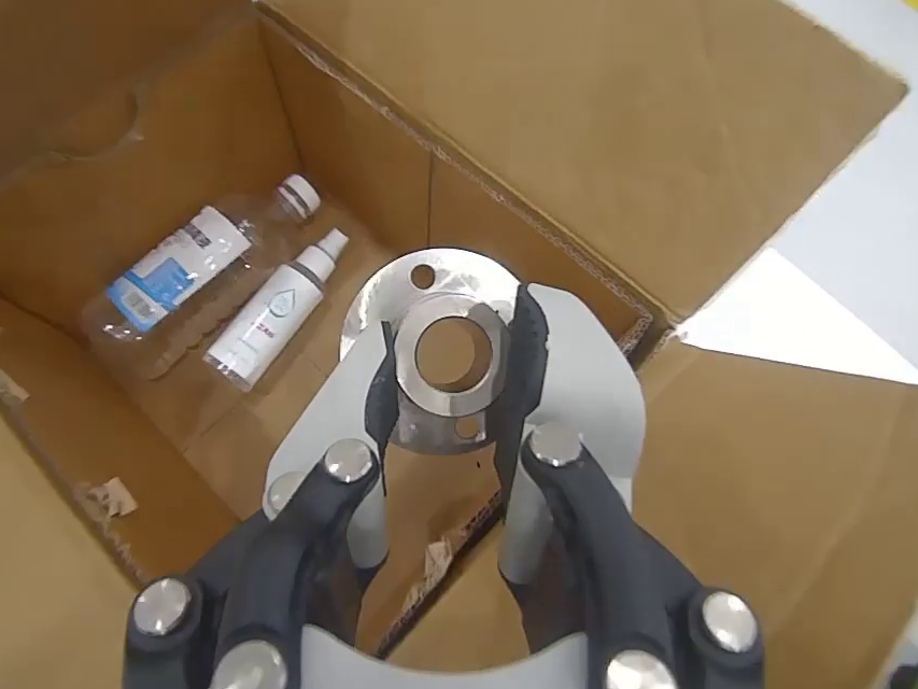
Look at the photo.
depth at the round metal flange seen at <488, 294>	13 cm
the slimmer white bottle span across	4 cm
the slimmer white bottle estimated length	14 cm
